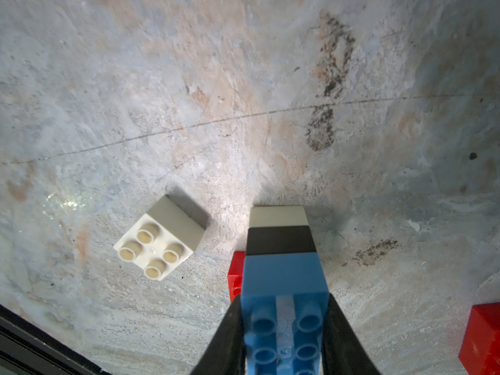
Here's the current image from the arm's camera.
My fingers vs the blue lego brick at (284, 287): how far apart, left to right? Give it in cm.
Right 0.1 cm
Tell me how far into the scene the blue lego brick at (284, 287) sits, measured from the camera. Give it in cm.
7.9 cm
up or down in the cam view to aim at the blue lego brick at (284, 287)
Up
